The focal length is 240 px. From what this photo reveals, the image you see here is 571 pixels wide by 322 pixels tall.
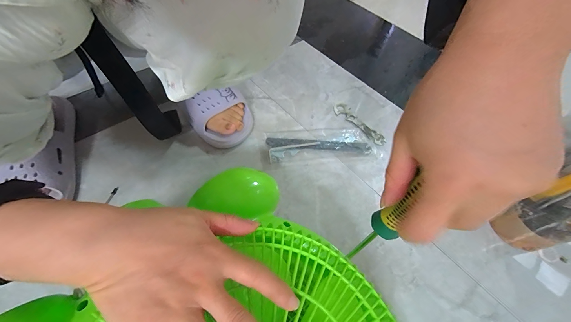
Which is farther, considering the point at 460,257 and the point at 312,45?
the point at 312,45

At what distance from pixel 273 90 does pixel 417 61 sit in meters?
0.413

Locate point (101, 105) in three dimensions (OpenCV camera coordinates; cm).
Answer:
(-36.0, -10.9, 47.8)

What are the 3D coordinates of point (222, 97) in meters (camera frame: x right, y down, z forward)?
(-0.117, -0.117, 0.456)

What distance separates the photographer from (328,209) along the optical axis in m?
0.400

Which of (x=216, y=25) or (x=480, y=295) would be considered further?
(x=480, y=295)

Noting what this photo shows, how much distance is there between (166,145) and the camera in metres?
0.444

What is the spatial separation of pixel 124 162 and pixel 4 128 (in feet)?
0.899

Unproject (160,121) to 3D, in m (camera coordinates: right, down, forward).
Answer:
(-0.179, -0.057, 0.352)

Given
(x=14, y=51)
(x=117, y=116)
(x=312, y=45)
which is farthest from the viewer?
(x=312, y=45)

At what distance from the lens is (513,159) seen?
11.3 cm

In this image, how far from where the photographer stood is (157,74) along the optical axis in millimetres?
237

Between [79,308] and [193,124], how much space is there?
31.0 centimetres

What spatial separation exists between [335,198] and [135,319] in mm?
316

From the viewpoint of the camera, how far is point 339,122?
1.667ft

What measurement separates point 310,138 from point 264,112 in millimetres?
113

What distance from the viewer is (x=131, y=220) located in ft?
0.540

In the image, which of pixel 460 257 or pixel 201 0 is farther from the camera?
pixel 460 257

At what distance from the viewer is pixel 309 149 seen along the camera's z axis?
1.461 ft

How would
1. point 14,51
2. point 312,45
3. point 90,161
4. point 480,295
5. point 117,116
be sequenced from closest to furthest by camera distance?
point 14,51, point 480,295, point 90,161, point 117,116, point 312,45

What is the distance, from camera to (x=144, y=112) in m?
0.334

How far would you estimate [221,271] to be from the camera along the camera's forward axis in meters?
0.174

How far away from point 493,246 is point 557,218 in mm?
93
